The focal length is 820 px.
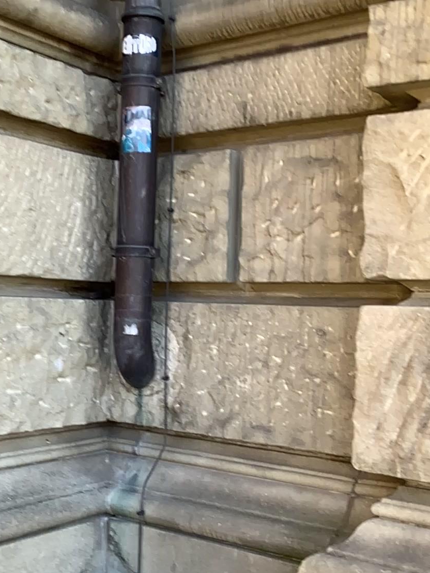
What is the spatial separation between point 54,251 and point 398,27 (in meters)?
1.30

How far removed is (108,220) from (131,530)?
1092 millimetres

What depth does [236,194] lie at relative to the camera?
269 cm

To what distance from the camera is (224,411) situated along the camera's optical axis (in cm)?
268

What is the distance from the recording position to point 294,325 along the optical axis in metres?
2.55

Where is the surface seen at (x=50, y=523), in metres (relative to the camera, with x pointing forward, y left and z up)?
(2.58, 0.52, -0.75)

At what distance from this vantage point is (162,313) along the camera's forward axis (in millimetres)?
2838

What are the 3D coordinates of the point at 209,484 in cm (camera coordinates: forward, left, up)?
(269, 2, -65)

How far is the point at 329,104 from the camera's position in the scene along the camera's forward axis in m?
2.51

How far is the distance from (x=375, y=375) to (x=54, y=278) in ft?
3.80

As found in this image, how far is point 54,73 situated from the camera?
2745 mm

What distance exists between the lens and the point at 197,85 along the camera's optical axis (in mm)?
2797

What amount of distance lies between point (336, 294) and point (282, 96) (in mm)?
656

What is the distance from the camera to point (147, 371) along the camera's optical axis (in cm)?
287

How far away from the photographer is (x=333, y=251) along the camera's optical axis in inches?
96.5

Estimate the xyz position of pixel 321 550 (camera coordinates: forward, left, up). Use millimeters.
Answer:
(2321, -303, -750)
